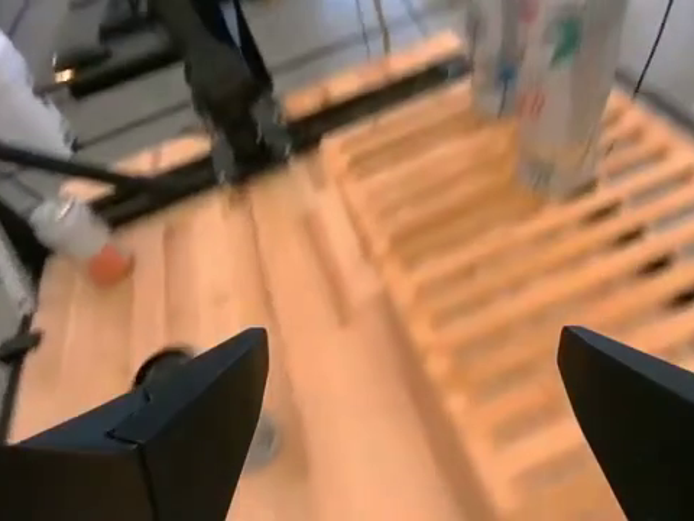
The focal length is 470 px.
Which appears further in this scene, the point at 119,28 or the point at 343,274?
the point at 119,28

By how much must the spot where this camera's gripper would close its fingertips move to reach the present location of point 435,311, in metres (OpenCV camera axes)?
(0.042, 0.015, 0.199)

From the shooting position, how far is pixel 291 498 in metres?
0.423

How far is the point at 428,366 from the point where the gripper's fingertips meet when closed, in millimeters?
190

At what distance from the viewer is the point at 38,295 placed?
0.700 m

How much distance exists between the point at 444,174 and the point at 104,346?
0.474 metres

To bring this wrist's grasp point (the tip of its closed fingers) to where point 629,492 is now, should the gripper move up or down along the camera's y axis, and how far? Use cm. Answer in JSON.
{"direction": "down", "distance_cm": 2.2}

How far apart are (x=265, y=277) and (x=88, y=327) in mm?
244

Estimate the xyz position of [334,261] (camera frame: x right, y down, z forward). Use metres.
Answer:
(-0.014, 0.001, 0.588)

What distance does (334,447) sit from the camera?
0.441m

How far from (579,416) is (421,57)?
2.690ft

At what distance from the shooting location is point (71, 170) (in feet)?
2.187

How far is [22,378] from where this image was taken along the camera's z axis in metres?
0.606

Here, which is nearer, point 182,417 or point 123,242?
point 182,417

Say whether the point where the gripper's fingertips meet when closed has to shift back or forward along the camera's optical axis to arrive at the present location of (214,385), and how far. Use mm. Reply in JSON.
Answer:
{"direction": "back", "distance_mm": 28}

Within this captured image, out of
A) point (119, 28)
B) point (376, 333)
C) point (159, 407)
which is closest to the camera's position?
point (159, 407)

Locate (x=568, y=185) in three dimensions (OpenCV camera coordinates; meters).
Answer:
(0.162, -0.054, 0.333)

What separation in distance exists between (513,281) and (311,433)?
0.259 metres

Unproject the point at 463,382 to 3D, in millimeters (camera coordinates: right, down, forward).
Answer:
(69, 72, 274)

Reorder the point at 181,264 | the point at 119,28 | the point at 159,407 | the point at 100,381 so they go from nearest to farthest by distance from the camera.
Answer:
1. the point at 159,407
2. the point at 100,381
3. the point at 181,264
4. the point at 119,28

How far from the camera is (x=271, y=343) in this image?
53.6 cm

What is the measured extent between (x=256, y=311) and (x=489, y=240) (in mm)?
326

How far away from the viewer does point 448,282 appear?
1.063 ft

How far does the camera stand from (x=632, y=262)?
0.286 m

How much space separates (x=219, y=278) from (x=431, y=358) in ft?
1.313

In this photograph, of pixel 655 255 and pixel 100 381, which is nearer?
pixel 655 255

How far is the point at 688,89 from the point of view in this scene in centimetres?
174.1
